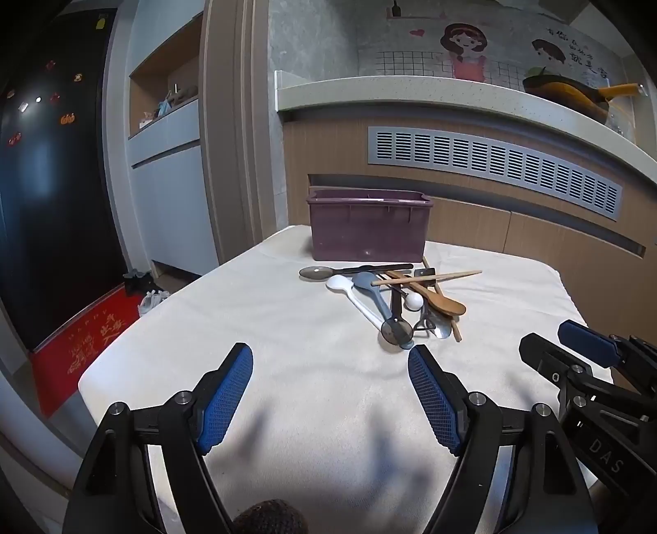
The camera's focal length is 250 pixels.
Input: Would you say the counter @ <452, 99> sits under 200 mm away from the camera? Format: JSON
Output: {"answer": false}
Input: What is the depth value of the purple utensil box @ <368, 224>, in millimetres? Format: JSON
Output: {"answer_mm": 371}
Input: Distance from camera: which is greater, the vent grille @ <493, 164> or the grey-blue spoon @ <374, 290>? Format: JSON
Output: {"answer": "vent grille"}
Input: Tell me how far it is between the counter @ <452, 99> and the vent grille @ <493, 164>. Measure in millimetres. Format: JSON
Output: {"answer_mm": 143}
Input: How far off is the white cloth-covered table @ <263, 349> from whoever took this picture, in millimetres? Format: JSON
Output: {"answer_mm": 239}
